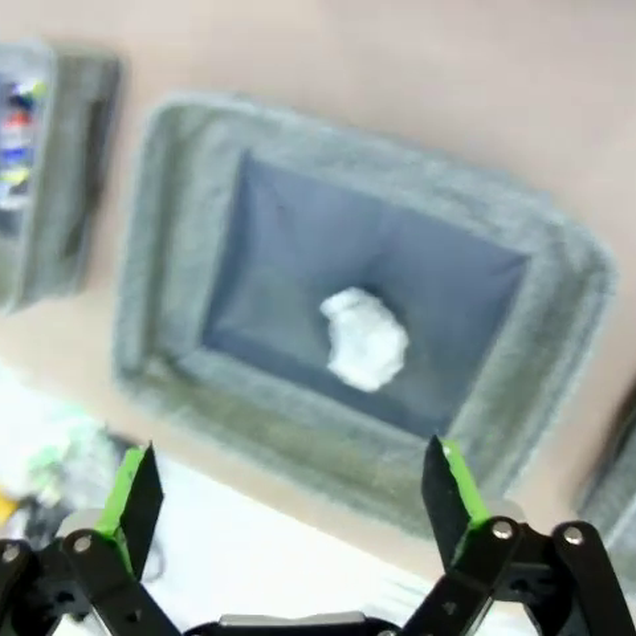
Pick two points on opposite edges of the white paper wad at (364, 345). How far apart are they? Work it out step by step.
Actual size ≈ 7.3 cm
Endpoints: (322, 303), (395, 376)
Size in pixels = sqrt((395 - 322)^2 + (376 - 303)^2) = 103 px
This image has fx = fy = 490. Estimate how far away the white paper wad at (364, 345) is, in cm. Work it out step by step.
Distance from the camera = focal length * actual size / size in pixels = 490 * 7.3 / 103 = 34.7 cm
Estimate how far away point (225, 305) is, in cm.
37.2
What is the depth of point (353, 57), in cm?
28.5
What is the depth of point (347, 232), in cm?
32.1
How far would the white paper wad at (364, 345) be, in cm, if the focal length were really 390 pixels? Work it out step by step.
Distance from the camera = focal length * actual size / size in pixels = 390 * 7.3 / 103 = 27.6 cm
